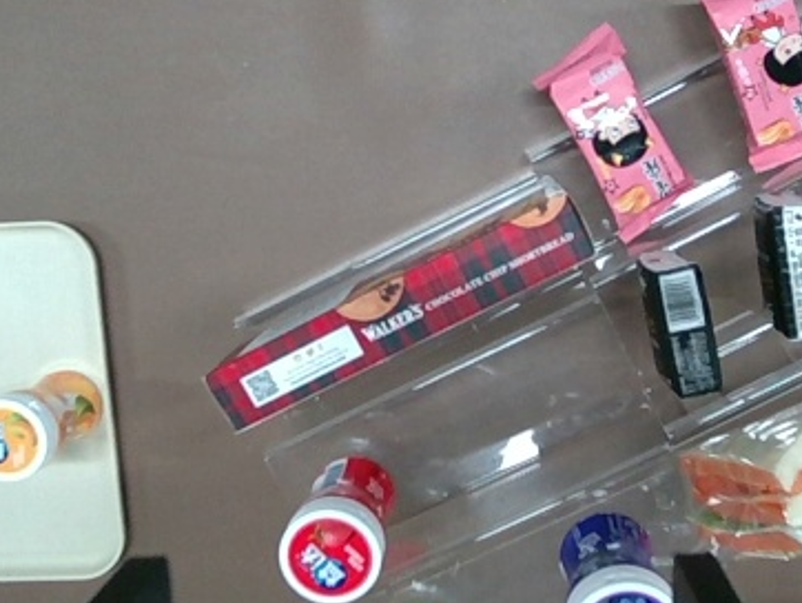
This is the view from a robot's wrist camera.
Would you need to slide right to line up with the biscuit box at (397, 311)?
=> no
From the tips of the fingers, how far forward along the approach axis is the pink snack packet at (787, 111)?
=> It's 37.8 cm.
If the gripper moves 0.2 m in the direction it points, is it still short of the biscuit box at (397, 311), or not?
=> yes
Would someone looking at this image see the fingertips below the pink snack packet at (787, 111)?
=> Yes.
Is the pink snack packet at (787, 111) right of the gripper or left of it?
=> Right, as far as I can tell.
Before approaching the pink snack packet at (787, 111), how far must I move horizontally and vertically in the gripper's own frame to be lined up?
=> The gripper should go 19.2 cm right and 10.1 cm up.
